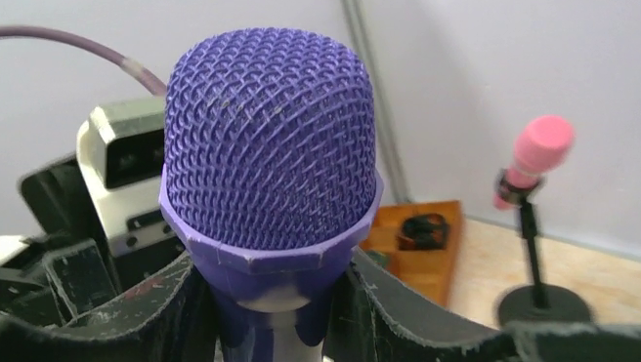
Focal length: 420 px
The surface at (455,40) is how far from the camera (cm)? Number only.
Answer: 74.5
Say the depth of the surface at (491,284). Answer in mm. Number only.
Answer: 663
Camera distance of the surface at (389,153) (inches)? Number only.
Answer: 39.0
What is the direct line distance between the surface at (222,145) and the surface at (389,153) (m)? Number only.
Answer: 0.934
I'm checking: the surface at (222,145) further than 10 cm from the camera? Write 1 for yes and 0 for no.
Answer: 0
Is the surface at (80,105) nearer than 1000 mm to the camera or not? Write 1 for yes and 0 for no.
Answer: 1
